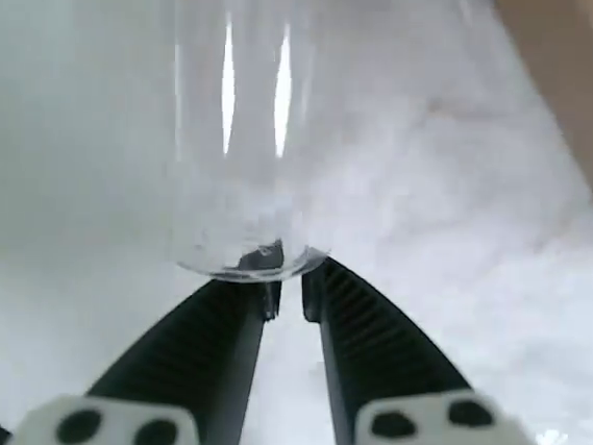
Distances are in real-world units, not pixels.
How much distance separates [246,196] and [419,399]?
0.09 m

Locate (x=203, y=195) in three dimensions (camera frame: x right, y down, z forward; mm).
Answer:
(-30, -9, 155)

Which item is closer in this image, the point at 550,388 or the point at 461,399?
the point at 461,399

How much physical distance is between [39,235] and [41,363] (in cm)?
5.4

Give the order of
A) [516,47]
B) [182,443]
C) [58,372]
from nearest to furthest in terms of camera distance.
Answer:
[182,443] < [516,47] < [58,372]

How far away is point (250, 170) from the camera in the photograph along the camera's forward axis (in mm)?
151

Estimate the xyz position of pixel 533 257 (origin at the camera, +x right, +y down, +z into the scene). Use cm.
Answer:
(7.8, 1.2, 15.3)

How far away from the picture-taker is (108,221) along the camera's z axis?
15.6 cm

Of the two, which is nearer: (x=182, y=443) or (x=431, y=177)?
(x=182, y=443)

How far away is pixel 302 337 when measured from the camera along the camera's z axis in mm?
168

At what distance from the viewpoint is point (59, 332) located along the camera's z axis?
0.18m

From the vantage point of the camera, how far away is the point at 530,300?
15.9cm

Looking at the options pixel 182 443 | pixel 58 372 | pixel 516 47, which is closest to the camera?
pixel 182 443

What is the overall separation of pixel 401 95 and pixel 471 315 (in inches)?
3.14

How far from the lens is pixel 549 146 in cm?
13.7

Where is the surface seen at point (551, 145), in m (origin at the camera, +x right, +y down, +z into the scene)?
(0.076, -0.023, 0.137)

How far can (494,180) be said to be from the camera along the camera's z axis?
0.14 metres

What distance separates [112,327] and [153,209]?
5.0cm

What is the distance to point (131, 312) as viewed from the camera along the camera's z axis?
17.2 centimetres

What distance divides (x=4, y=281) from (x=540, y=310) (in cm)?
18.5

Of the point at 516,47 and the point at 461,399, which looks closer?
the point at 461,399

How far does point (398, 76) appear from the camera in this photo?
13.1 cm

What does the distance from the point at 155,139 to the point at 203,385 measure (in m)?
0.09
